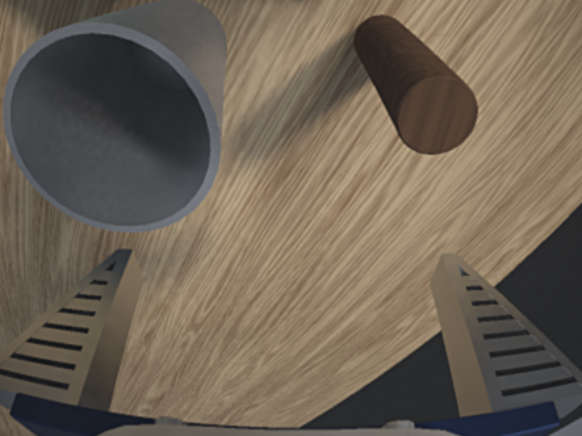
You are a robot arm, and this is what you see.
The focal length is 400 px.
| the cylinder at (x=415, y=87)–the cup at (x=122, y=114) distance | 13 centimeters |
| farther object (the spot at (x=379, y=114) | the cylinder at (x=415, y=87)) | The spot at (x=379, y=114) |
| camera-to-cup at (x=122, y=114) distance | 17 centimeters |
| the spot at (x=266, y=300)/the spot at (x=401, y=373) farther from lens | The spot at (x=401, y=373) |
